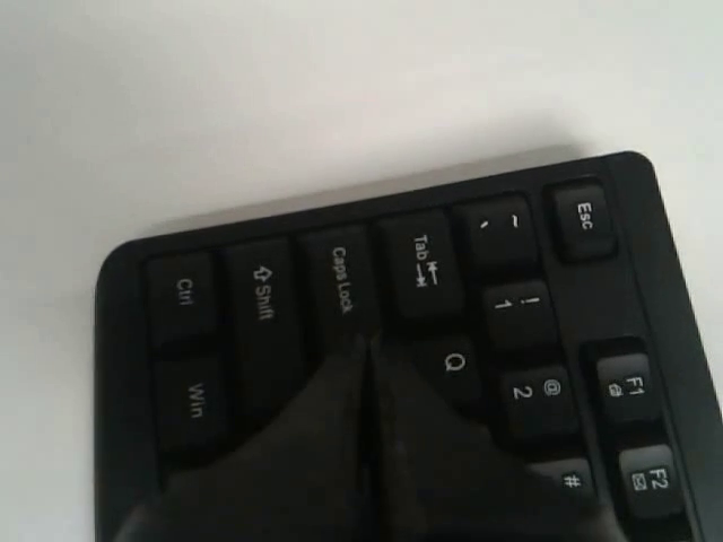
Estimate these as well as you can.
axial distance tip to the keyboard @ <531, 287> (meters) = 0.013
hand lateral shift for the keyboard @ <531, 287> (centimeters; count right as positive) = 3.7
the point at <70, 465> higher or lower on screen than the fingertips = lower
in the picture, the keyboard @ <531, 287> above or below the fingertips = above
